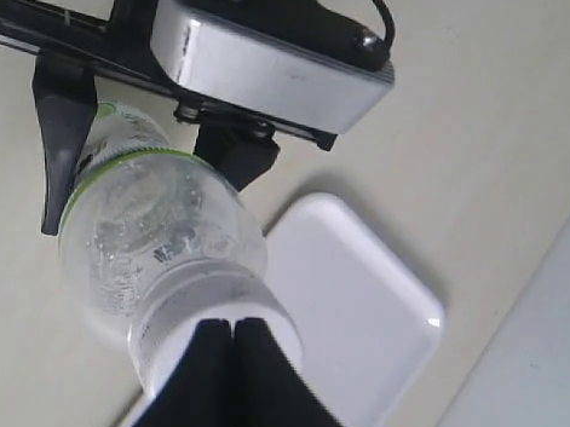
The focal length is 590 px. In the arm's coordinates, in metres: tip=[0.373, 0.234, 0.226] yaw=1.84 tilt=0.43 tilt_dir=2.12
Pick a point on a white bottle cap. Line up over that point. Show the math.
White bottle cap: pixel (195, 293)
Going straight down, the gripper lands at: (183, 306)
Error right in the picture ≈ 0.002 m
Error up in the picture ≈ 0.006 m
Picture right, in the arm's axes = (cos(yaw), sin(yaw)) = (cos(1.84), sin(1.84)) = (-0.266, 0.964)
Picture up, in the arm's axes = (-sin(yaw), cos(yaw)) = (-0.964, -0.266)
Move = error right × picture right + error up × picture up = 0.002 × (-0.266, 0.964) + 0.006 × (-0.964, -0.266) = (-0.006, 0.000) m
Goal = tip + move = (0.373, 0.234) + (-0.006, 0.000) = (0.367, 0.234) m
Length of the move = √((-0.006)² + 0.000²) = 0.006 m
Already lined up (within 0.02 m)? 0.006 < 0.02, so yes
